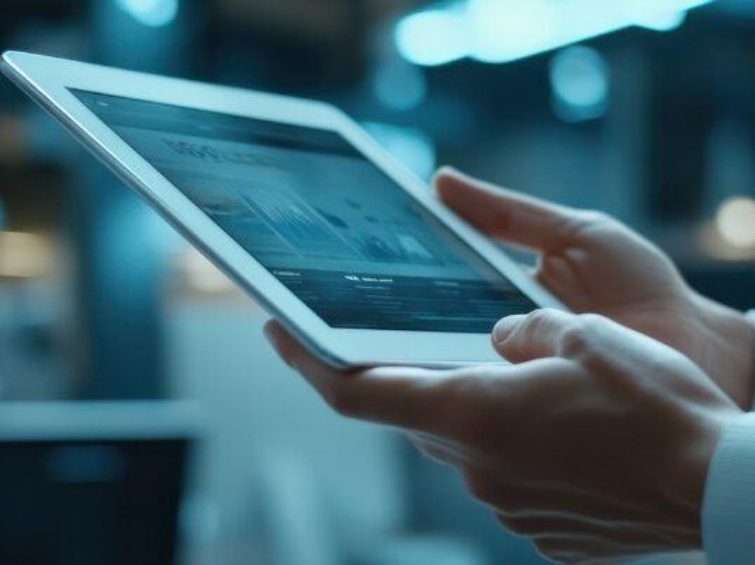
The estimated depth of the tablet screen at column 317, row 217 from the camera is 657 millimeters.
